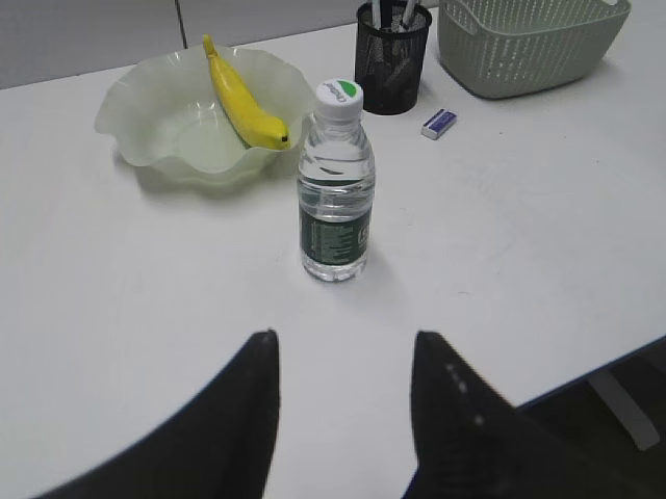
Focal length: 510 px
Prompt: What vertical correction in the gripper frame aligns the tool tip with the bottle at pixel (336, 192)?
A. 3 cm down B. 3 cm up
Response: A

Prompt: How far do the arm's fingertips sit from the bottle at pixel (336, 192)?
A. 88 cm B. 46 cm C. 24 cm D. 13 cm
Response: C

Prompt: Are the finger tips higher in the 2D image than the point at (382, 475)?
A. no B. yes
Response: B

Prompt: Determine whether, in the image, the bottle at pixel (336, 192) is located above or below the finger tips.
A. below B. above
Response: B

